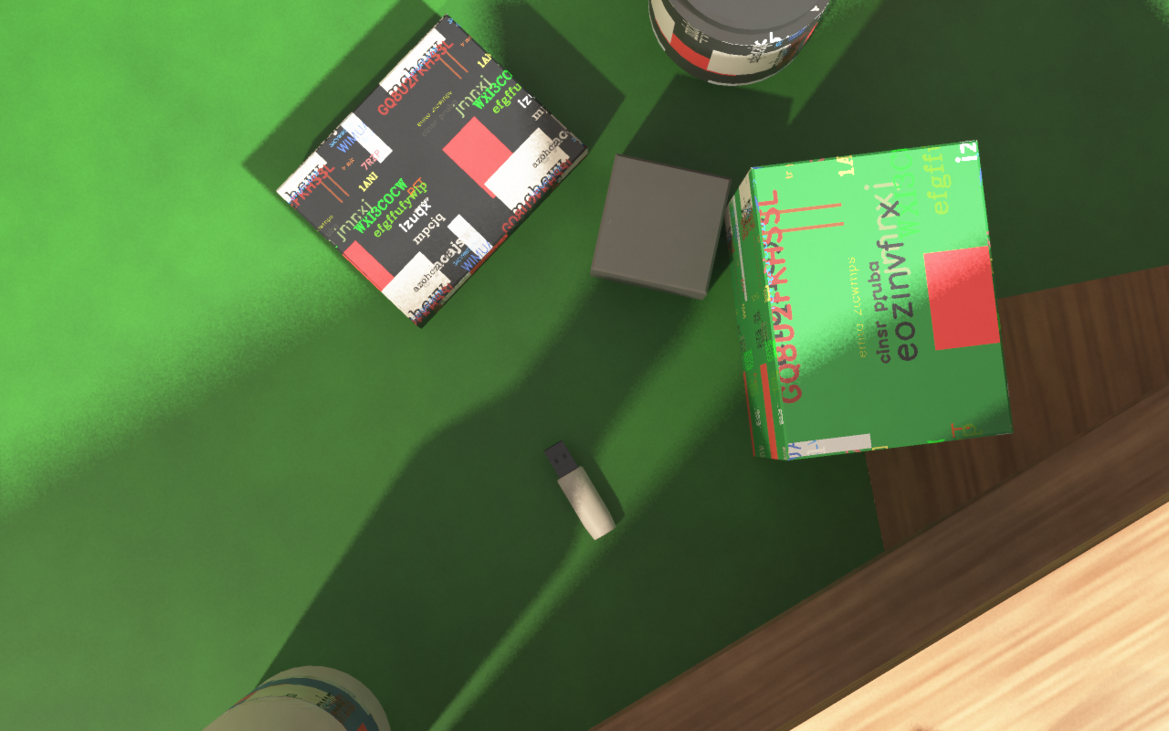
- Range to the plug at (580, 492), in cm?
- approx. 97.6 centimeters
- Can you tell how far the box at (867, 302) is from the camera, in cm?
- approx. 82.0 centimeters
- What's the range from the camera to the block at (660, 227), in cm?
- approx. 94.6 centimeters
